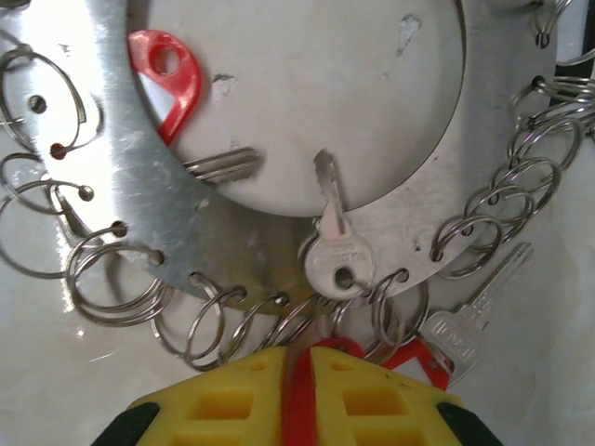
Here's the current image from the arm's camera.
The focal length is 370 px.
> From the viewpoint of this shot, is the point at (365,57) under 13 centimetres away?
Yes.
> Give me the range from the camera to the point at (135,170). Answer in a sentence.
From the viewpoint of this photo, the point at (135,170) is 9.4 centimetres away.
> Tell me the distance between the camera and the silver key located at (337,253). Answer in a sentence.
The silver key located at (337,253) sits 10.3 centimetres from the camera.
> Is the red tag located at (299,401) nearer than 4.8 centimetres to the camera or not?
No.
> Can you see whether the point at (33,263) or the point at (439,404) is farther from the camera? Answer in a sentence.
Of the point at (33,263) and the point at (439,404), the camera is farther from the point at (33,263).
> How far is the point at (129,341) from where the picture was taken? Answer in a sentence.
From the viewpoint of this photo, the point at (129,341) is 10.1 centimetres away.
